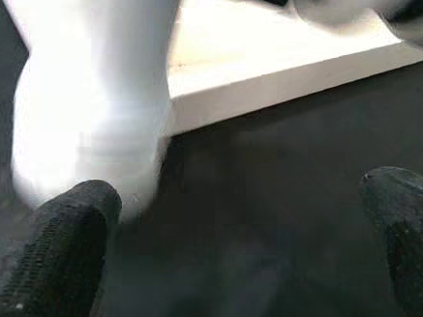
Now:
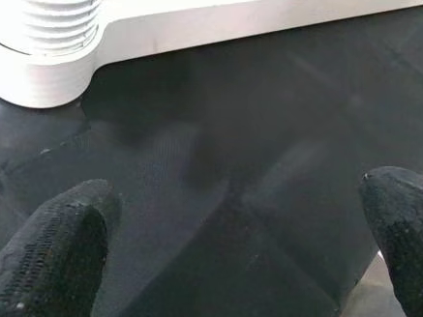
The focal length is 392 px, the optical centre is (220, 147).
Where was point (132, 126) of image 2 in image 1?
[187, 200]
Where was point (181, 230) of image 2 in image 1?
[245, 310]
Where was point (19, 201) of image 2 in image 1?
hidden
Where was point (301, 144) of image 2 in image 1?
[358, 208]
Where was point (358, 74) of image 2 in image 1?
[406, 130]
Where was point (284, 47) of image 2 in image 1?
[328, 108]
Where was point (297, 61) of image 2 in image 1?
[343, 121]
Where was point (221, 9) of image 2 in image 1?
[266, 77]
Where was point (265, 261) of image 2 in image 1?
out of view
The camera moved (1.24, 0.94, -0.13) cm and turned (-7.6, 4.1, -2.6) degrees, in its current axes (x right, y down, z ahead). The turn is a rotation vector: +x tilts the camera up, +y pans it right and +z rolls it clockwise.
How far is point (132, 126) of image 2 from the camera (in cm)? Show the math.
Match in image 1: (187, 200)
Lens distortion: small
Corrected for the turn = (187, 200) rotated by (7.6, -4.1, 2.6) degrees = (158, 146)
Shift in x = 158 - 132 = 26 px
Pixels from centre = 158 - 220 = -62 px
Depth = (focal length * move right - pixels from centre * move ahead) / shift = (392 * 1.24 - (-62) * (-0.13)) / 26 = (486.08 - 8.06) / 26 = 478.02 / 26 = 18.4 cm
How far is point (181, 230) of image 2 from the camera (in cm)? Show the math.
Match in image 1: (245, 310)
Lens distortion: small
Corrected for the turn = (245, 310) rotated by (7.6, -4.1, 2.6) degrees = (210, 252)
Shift in x = 210 - 181 = 29 px
Pixels from centre = 210 - 220 = -10 px
Depth = (focal length * move right - pixels from centre * move ahead) / shift = (392 * 1.24 - (-10) * (-0.13)) / 29 = (486.08 - 1.3) / 29 = 484.78 / 29 = 16.7 cm
